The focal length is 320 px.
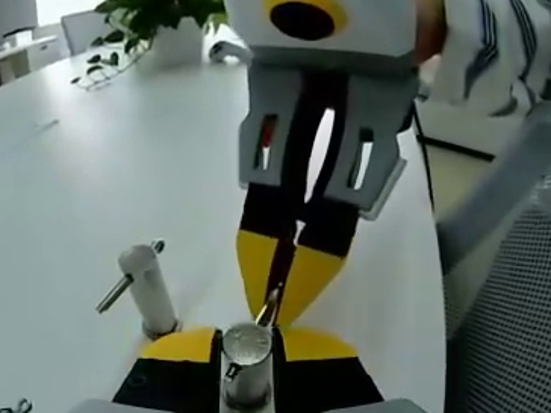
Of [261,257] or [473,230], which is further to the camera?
[473,230]

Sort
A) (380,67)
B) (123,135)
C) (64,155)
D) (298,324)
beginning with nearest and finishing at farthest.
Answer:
(380,67) < (298,324) < (64,155) < (123,135)

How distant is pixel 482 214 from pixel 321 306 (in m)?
0.17

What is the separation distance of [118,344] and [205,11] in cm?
73.0

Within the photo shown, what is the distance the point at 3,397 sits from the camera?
11.8cm

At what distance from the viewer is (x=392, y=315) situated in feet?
0.67

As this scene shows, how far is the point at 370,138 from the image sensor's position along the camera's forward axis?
0.14 metres

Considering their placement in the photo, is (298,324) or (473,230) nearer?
(298,324)

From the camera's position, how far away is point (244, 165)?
0.15 meters

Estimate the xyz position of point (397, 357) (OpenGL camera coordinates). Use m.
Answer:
(0.079, -0.096, -0.178)

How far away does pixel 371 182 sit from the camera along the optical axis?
13.1 centimetres

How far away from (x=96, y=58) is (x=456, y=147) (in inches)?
96.77

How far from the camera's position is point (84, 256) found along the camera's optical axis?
0.735ft

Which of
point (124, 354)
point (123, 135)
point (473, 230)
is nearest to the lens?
point (124, 354)

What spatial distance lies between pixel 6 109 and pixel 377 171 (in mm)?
783

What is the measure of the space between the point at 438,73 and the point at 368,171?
10.7cm

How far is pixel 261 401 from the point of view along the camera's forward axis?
149 mm

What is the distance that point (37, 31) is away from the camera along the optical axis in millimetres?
2659

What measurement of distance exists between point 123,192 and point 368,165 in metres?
0.25

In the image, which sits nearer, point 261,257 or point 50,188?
point 261,257

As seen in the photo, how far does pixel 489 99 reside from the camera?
181 millimetres

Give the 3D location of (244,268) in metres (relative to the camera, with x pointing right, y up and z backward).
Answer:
(-0.014, -0.029, -0.149)

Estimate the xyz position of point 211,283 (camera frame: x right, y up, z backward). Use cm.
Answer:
(-4.5, -5.5, -22.0)
